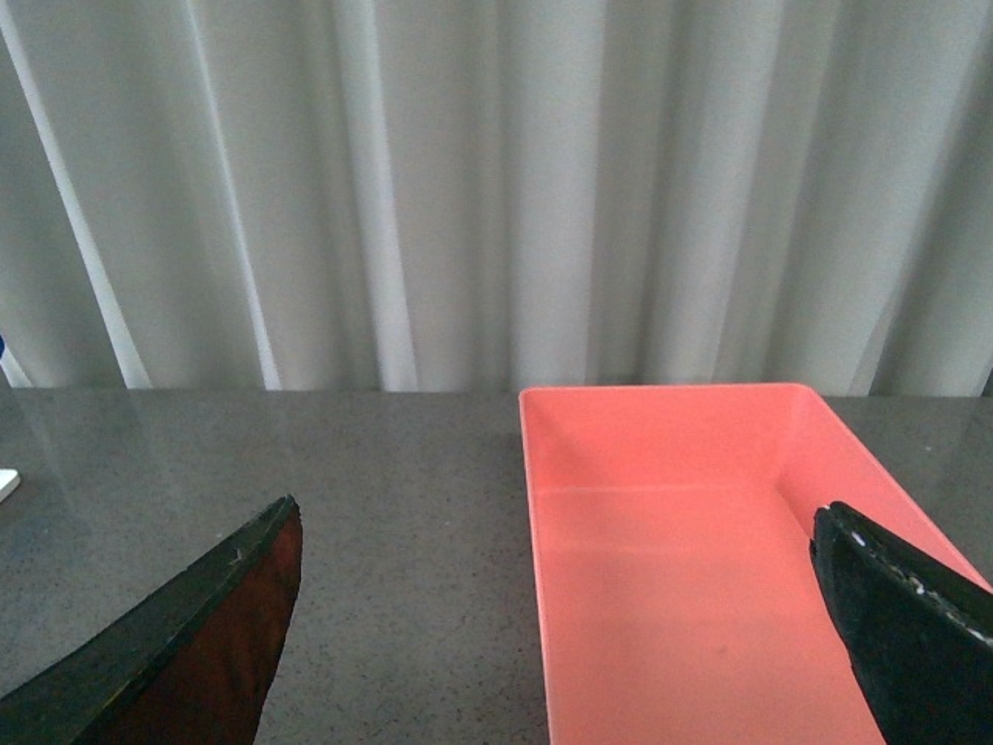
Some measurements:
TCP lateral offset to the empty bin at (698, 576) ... Right by 145 millimeters.
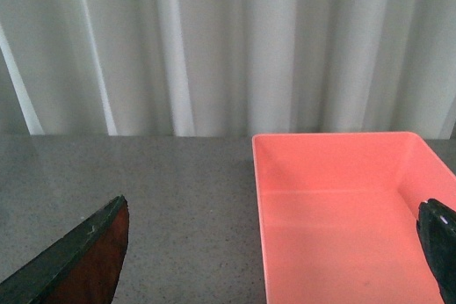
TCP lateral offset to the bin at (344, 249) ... Right by 130 millimeters.
